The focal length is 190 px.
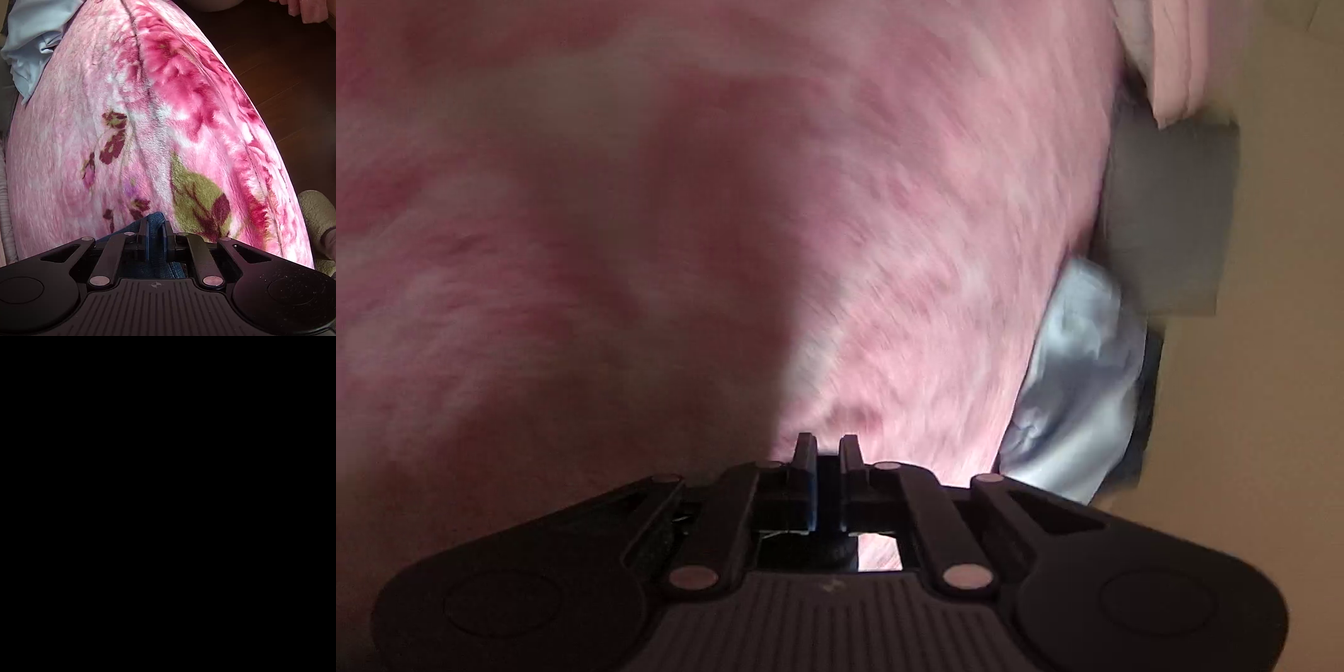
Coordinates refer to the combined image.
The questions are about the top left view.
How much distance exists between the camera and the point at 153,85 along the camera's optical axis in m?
0.18

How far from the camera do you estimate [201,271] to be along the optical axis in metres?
0.06

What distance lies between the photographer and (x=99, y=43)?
0.26 m

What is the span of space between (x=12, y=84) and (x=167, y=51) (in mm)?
770

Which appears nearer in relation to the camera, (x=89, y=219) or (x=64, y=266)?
(x=64, y=266)

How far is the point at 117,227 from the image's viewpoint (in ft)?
0.69

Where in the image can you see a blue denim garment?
(157, 216)

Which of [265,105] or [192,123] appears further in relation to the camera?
[265,105]

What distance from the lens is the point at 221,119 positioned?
0.16 m

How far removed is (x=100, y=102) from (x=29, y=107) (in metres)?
0.46

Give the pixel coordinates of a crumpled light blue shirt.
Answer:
(32, 33)

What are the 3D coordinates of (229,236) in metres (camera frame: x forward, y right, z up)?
(0.140, 0.049, -0.053)

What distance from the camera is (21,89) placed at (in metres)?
0.49

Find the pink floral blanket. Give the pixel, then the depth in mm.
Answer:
(130, 129), 203 mm

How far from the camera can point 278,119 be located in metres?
0.58

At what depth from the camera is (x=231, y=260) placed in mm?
70

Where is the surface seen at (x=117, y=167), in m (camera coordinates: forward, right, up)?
(0.212, -0.057, 0.001)

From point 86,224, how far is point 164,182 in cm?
15.2

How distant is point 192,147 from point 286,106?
0.60m

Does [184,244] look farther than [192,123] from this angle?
No
